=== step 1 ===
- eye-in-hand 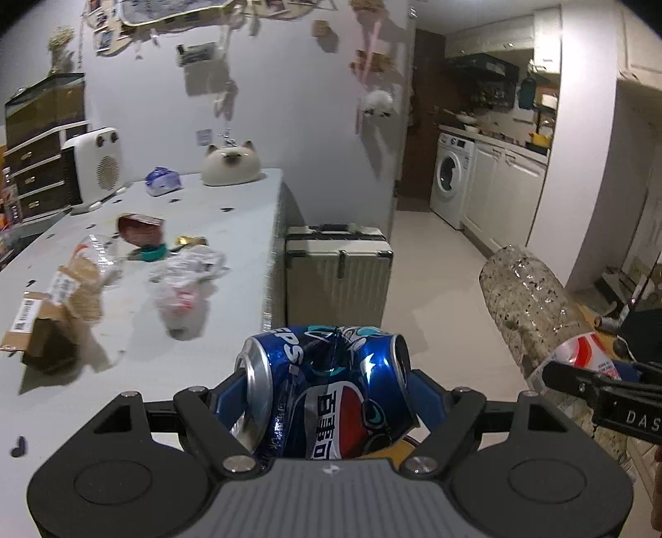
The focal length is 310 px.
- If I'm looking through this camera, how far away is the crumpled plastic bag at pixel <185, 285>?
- 32.4 centimeters
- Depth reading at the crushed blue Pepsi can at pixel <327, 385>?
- 13.0 centimeters
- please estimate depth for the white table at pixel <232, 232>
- 53.7 centimeters
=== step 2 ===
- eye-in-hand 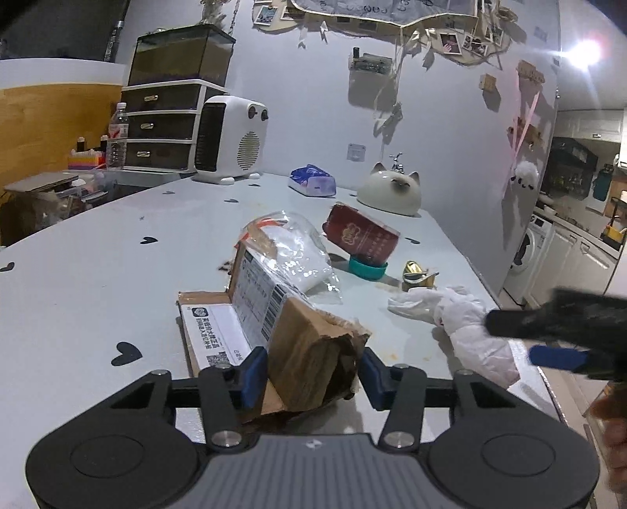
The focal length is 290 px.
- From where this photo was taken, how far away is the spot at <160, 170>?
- 74.7 centimeters
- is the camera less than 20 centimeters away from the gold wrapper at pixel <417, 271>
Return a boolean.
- False
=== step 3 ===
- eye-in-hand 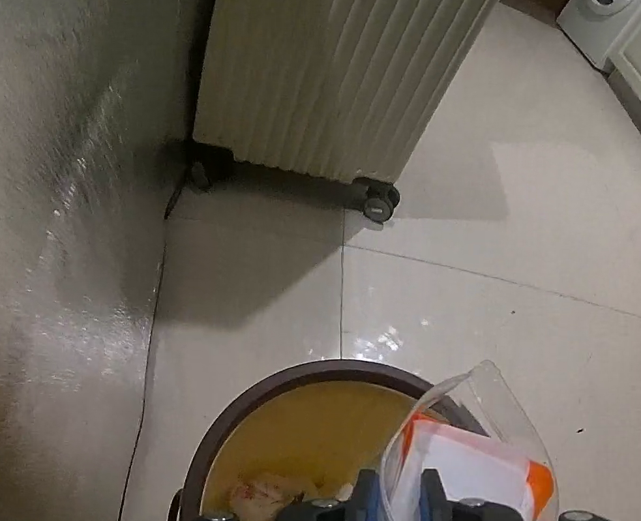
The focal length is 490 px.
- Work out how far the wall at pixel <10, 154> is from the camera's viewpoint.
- 19.8 centimeters
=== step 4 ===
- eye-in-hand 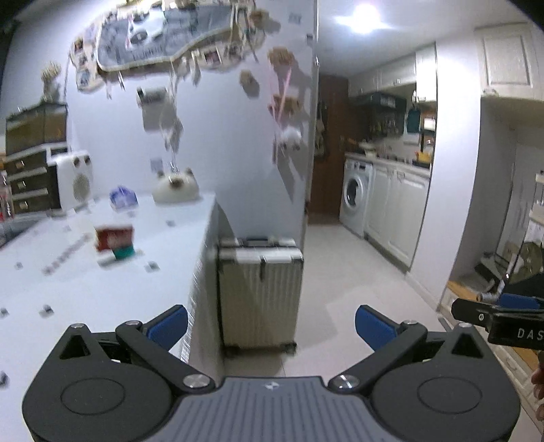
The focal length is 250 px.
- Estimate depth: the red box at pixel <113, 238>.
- 45.8 centimeters
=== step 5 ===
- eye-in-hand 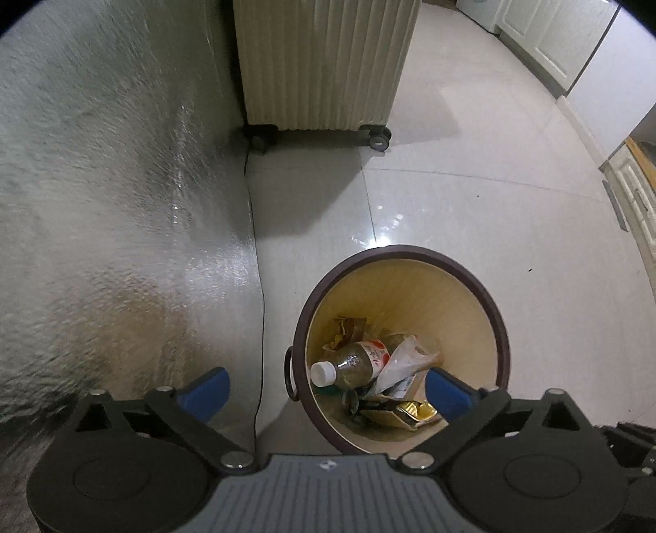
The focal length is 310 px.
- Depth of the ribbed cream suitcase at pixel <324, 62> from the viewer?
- 48.5 centimeters
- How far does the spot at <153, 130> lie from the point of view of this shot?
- 19.2 centimeters
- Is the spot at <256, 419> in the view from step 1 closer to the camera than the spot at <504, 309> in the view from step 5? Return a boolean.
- True
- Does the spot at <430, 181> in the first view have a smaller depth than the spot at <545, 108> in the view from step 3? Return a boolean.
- False
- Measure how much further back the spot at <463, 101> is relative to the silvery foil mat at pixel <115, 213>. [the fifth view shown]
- 72.4 centimeters
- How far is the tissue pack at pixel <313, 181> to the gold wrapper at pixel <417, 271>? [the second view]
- 44.9 centimeters
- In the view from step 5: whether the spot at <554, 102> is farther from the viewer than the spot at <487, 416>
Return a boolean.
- True
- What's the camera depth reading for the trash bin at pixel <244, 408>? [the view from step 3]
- 31.5 centimeters
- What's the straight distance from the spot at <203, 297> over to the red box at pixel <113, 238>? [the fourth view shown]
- 23.0 centimeters
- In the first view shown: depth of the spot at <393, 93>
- 85.2 centimeters
